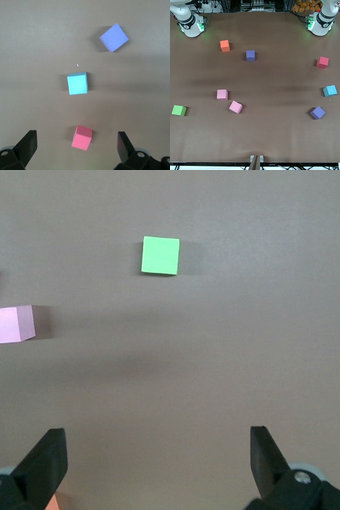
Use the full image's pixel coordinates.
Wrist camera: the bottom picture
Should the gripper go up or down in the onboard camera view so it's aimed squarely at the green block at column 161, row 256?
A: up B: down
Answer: A
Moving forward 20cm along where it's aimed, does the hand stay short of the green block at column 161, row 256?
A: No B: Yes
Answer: B
